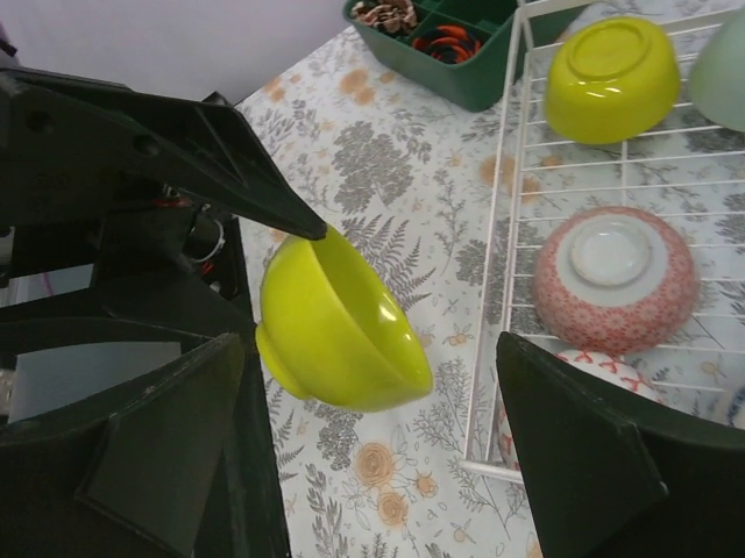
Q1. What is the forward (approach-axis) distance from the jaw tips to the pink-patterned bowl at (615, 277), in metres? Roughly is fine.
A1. 0.12 metres

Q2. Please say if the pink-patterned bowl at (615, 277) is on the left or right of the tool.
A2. Right

